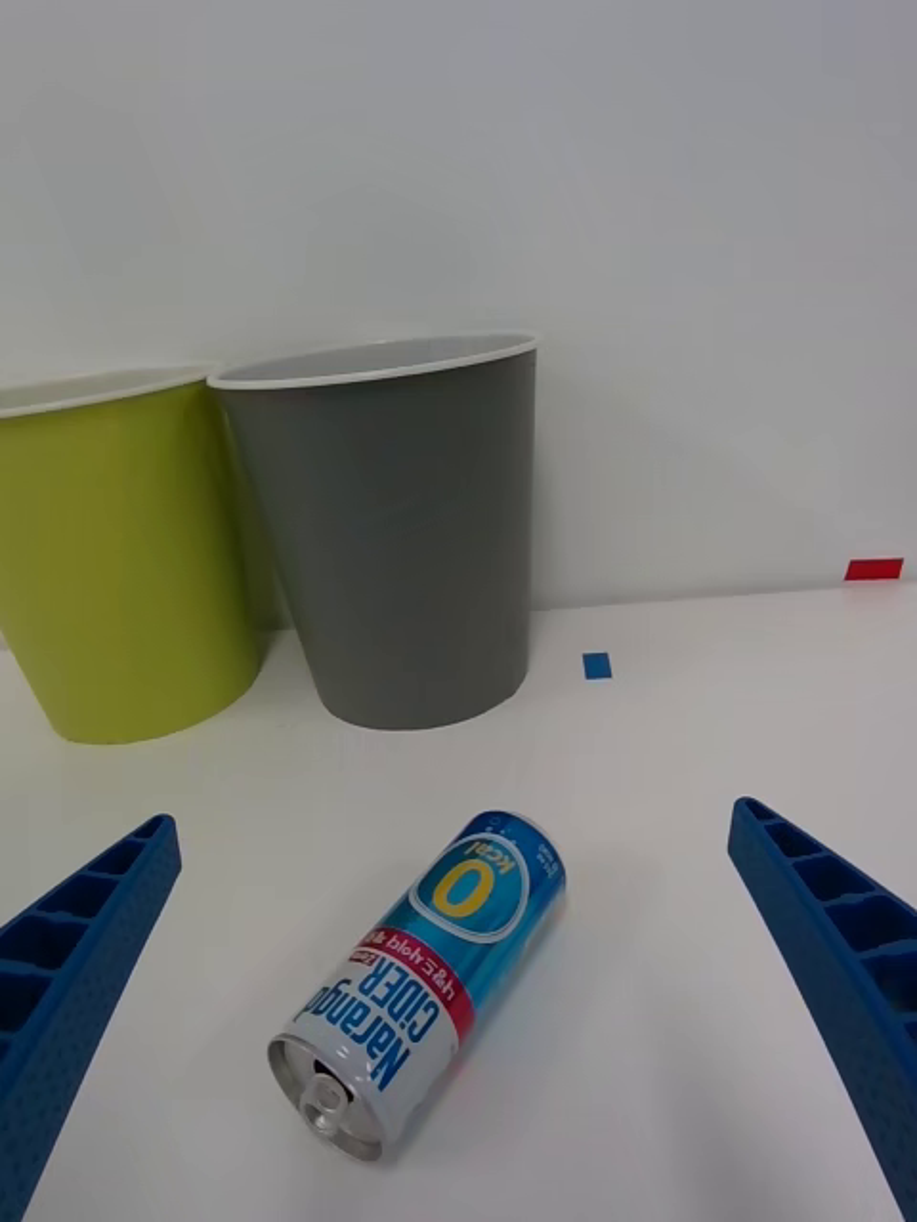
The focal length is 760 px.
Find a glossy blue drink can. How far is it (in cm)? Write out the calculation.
Location: (421, 1003)
Edge pixels: (308, 1122), (552, 849)
Size in the image = √((552 - 308)² + (1122 - 849)²) = 366 px
True size ≈ 13.6 cm
Depth = focal length × true size / size in the image = 760 × 13.6 / 366 = 28.2 cm
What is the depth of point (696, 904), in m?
0.34
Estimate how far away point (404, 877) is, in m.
0.37
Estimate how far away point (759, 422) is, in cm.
57.1
